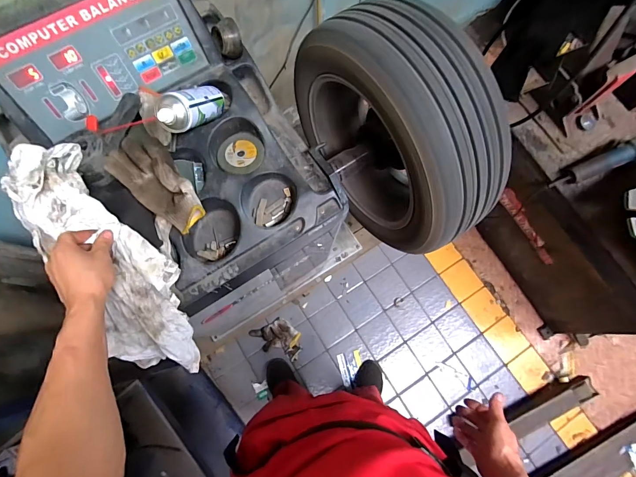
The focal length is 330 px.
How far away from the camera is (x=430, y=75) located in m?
0.586

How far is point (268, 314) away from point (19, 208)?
3.367 ft

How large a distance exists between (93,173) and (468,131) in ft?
2.201

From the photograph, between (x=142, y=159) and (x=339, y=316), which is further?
(x=339, y=316)

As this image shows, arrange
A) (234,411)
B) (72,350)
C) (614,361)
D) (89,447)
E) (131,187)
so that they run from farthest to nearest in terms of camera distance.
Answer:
1. (614,361)
2. (234,411)
3. (131,187)
4. (72,350)
5. (89,447)

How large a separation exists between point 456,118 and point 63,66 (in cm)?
71.4

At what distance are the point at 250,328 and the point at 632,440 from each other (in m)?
1.624

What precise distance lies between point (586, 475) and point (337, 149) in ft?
5.055

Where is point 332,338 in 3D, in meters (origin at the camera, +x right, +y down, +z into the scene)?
(0.060, 0.438, 1.445)

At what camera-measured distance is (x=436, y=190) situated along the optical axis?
2.112 ft

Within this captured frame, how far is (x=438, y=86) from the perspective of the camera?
584 millimetres

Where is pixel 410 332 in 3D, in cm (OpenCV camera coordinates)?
(41.5, 42.3, 149.2)

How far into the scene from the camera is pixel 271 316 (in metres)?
1.429

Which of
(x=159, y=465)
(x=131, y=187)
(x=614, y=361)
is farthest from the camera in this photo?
(x=614, y=361)

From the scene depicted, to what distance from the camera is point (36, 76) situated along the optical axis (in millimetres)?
572

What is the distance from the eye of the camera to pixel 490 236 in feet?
4.998

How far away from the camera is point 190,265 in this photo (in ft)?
1.977

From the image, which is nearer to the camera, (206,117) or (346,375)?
(206,117)

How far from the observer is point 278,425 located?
0.486 meters

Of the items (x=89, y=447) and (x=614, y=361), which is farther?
(x=614, y=361)

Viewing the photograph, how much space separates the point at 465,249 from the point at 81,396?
1.575 metres

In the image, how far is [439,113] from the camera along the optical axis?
590mm

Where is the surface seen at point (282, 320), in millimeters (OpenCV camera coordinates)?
(-156, 361, 1430)
